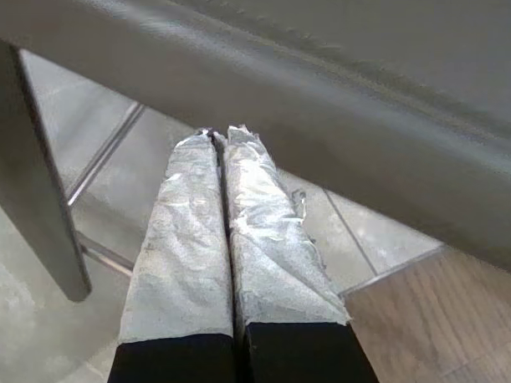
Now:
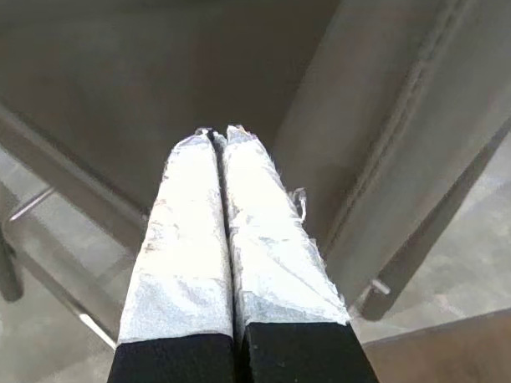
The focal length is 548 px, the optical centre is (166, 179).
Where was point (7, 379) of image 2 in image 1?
[55, 360]
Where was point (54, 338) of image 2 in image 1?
[99, 301]
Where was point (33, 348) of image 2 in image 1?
[77, 317]
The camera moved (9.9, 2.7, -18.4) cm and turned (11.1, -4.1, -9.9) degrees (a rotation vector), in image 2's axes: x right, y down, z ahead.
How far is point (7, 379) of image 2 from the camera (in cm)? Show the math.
Match in image 1: (55, 360)
Lens distortion: small
Without the rotation = (55, 360) rotated by (-11.1, 4.1, 9.9) degrees = (47, 462)
Shift in y = 462 - 379 = 83 px
Pixels from centre = 462 - 179 = 283 px
Depth = (focal length × move down - pixels from centre × move ahead) / shift = (548 × 2.7 - 283 × (-18.4)) / 83 = (1479.6 - (-5207.2)) / 83 = 6686.8 / 83 = 80.6 cm
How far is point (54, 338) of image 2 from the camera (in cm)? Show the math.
Match in image 1: (99, 301)
Lens distortion: small
Without the rotation = (99, 301) rotated by (-11.1, 4.1, 9.9) degrees = (105, 406)
Shift in y = 406 - 338 = 68 px
Pixels from centre = 406 - 179 = 227 px
Depth = (focal length × move down - pixels from centre × move ahead) / shift = (548 × 2.7 - 227 × (-18.4)) / 68 = (1479.6 - (-4176.8)) / 68 = 5656.4 / 68 = 83.2 cm
